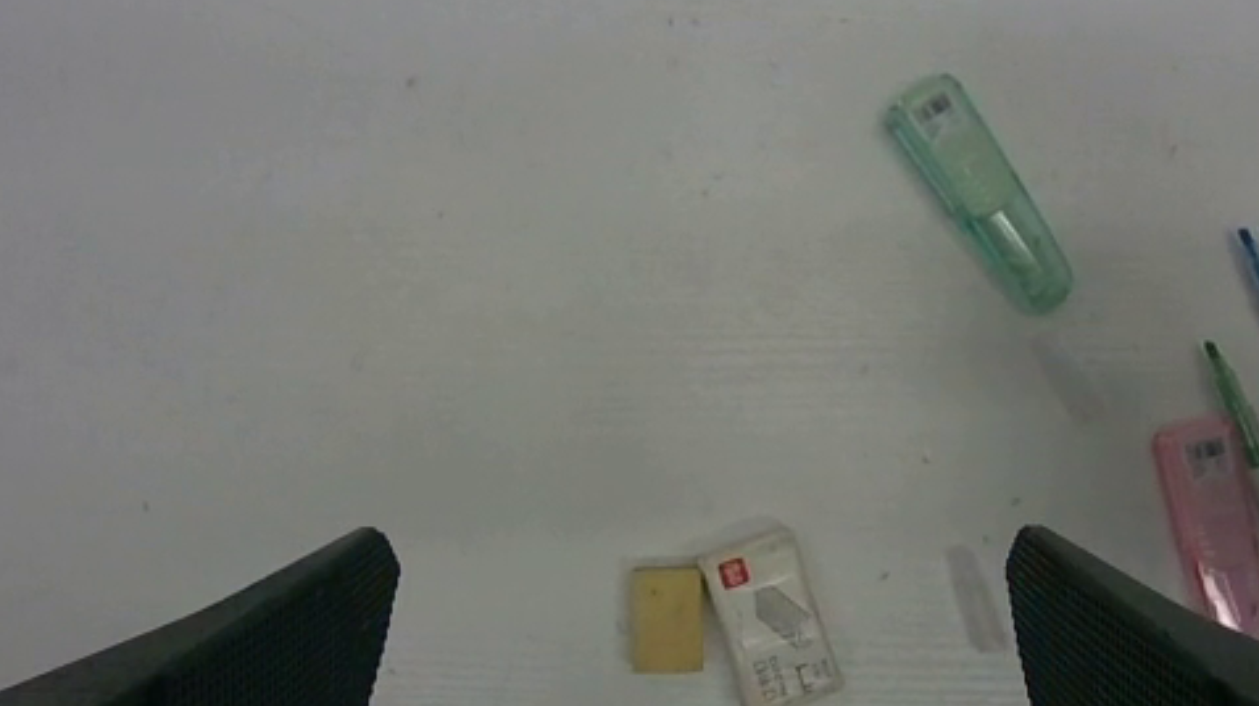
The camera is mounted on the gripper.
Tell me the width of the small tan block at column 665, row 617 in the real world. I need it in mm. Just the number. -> 24
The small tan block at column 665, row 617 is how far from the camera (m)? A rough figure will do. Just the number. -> 0.32
